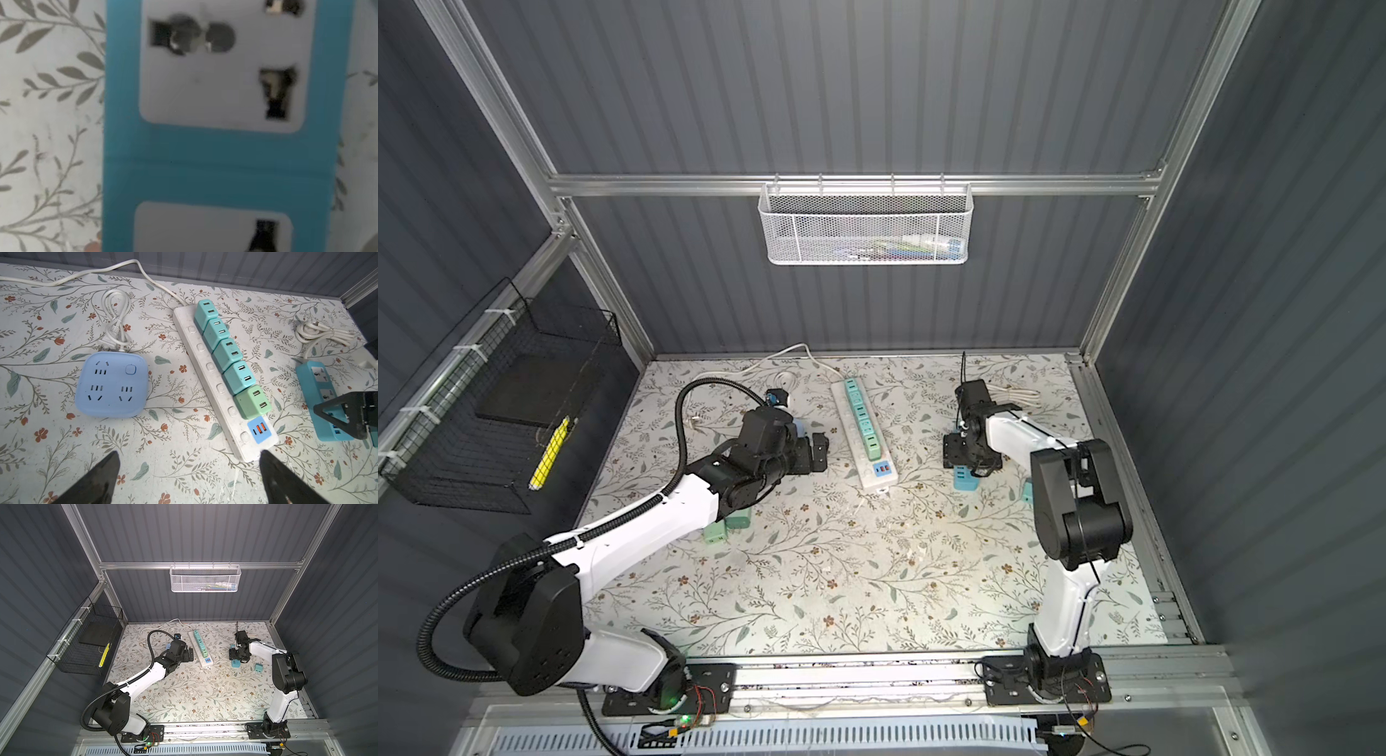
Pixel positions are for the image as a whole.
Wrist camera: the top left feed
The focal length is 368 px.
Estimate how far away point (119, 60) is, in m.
0.075
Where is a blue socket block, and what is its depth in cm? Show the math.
Pixel: (230, 167)
Opposite edges: (103, 158), (336, 165)
Span in pixels = √((336 − 103)² + (165 − 158)²) = 233 px
Real span ≈ 4.9 cm
Distance from the camera = focal length × real span / span in pixels = 368 × 4.9 / 233 = 7.7 cm
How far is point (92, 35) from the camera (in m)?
0.105
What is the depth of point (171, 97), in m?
0.075
